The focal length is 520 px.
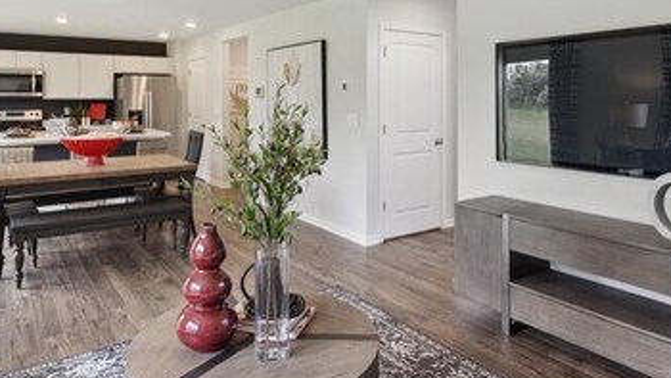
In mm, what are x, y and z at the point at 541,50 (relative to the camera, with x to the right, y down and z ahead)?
(1273, -861, 3164)

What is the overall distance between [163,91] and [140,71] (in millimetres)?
631

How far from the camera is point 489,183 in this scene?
12.1 ft

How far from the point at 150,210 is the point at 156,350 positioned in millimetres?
2659

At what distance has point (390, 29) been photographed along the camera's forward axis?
4.68 metres

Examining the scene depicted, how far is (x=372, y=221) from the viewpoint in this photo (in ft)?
15.8

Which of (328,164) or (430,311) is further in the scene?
(328,164)

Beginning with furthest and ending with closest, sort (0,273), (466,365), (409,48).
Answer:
(409,48)
(0,273)
(466,365)

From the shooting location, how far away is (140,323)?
10.5 ft

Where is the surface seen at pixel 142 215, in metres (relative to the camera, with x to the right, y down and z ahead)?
(-1.57, 0.20, 4.26)

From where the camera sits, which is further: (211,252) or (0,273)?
(0,273)

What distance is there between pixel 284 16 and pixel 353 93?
61.3 inches

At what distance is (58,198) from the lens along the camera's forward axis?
4.81 meters

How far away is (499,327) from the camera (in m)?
3.17

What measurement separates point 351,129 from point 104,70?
5.34 meters

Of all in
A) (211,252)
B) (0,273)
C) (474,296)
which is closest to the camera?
(211,252)

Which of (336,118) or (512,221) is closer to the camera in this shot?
(512,221)

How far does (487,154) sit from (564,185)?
2.03ft

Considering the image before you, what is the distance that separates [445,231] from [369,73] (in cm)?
181

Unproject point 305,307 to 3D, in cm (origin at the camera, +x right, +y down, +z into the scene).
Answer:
(-12, 46, 210)

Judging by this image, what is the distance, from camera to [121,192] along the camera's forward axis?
202 inches

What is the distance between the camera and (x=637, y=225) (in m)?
2.79

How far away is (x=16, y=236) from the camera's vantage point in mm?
3720
